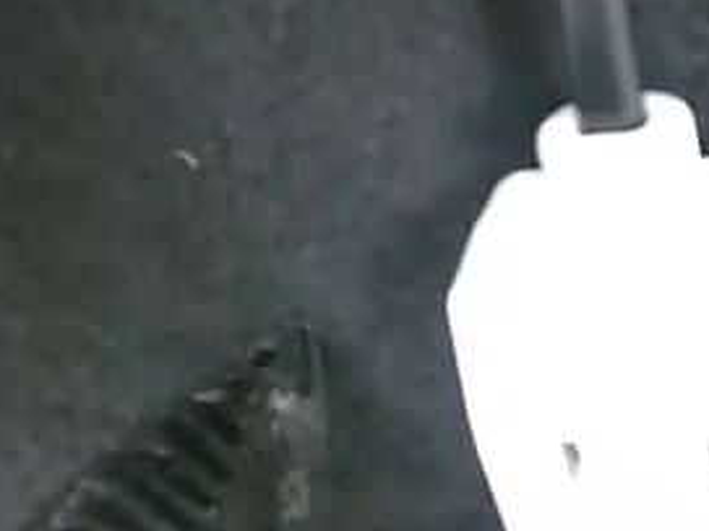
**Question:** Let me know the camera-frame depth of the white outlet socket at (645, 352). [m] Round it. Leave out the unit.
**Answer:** 0.10

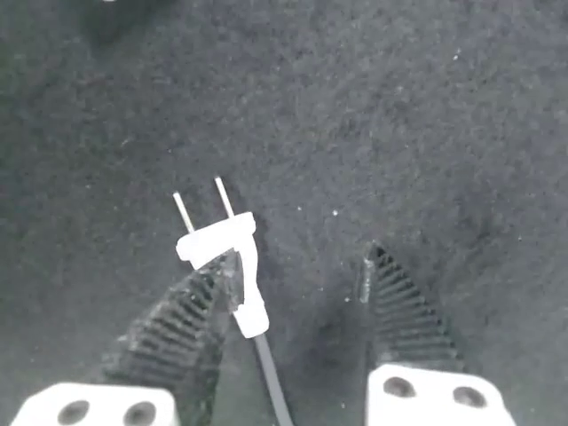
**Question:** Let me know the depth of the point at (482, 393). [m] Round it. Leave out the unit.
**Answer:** 0.08

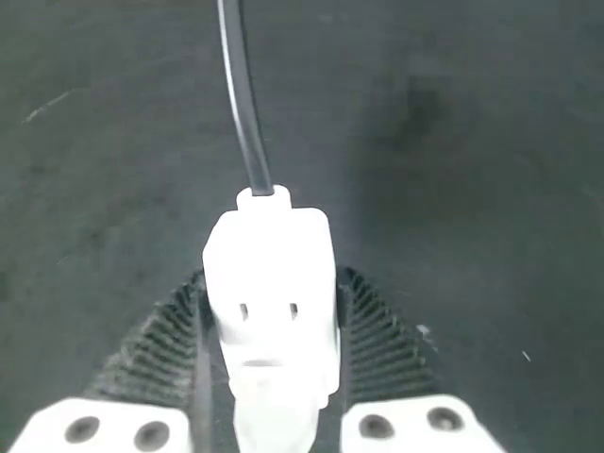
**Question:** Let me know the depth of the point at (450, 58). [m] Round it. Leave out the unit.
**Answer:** 0.17

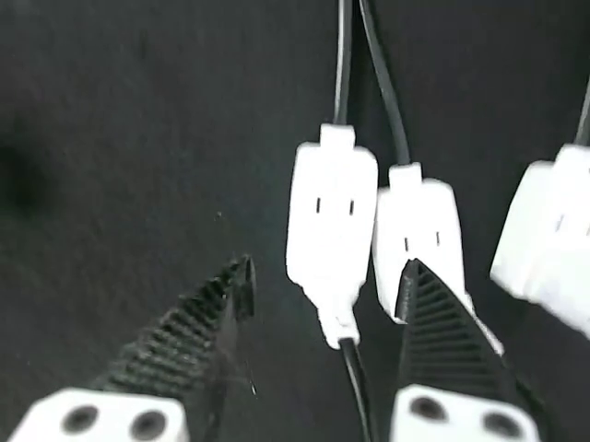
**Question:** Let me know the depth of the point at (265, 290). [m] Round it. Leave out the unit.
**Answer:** 0.18

